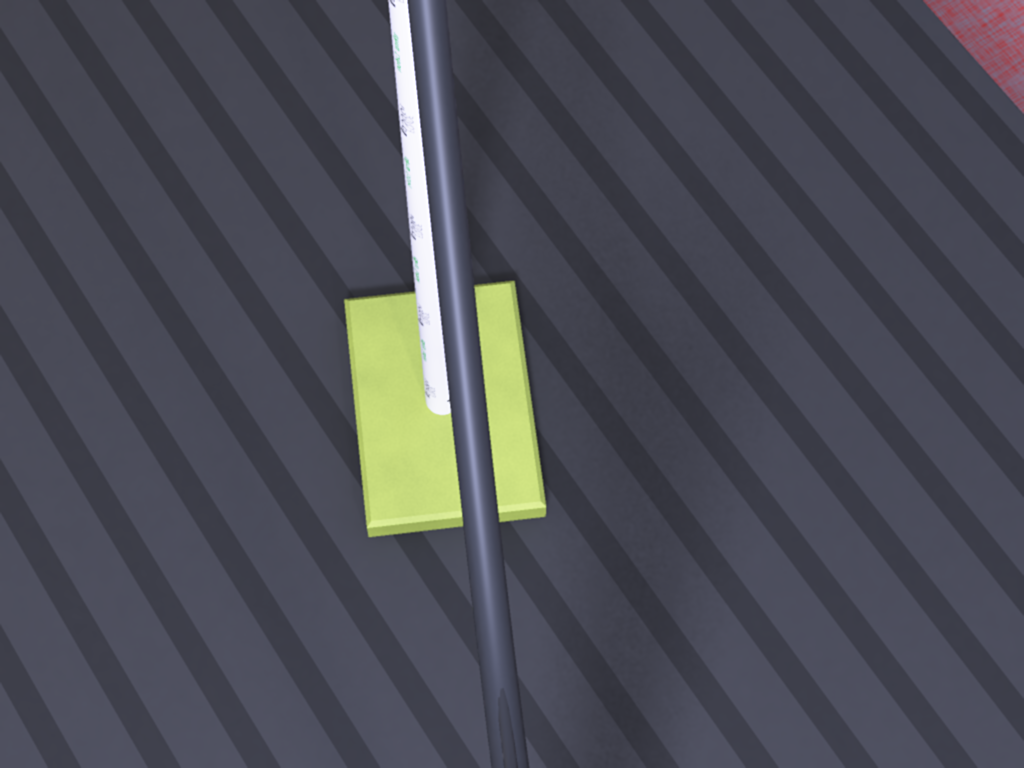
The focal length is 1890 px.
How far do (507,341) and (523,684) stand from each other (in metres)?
0.14

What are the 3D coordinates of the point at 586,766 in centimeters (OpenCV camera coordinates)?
(2.9, 14.7, 72.5)

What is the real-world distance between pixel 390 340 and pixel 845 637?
220 millimetres

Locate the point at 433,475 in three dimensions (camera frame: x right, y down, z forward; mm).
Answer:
(-32, 37, 757)

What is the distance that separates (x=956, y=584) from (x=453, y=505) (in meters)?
0.20

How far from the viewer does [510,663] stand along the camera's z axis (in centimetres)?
43.6

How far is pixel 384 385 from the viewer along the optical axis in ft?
2.54

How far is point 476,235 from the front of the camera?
819 millimetres

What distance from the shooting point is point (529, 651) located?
0.74 metres

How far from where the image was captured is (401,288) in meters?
0.81

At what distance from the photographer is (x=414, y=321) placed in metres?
0.79

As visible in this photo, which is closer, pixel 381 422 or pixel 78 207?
pixel 381 422

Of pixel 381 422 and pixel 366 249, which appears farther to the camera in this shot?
pixel 366 249

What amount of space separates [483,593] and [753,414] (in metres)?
0.37

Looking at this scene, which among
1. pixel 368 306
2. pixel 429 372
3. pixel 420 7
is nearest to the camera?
pixel 420 7

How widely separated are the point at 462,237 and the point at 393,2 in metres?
0.11

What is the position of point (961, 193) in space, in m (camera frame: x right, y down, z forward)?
(0.197, -0.084, 0.828)

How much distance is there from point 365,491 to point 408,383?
0.05 m

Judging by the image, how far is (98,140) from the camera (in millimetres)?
837

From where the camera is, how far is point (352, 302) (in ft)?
2.59

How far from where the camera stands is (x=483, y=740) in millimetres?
729

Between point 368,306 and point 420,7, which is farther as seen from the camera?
point 368,306

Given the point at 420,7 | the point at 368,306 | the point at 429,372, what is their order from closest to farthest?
1. the point at 420,7
2. the point at 429,372
3. the point at 368,306
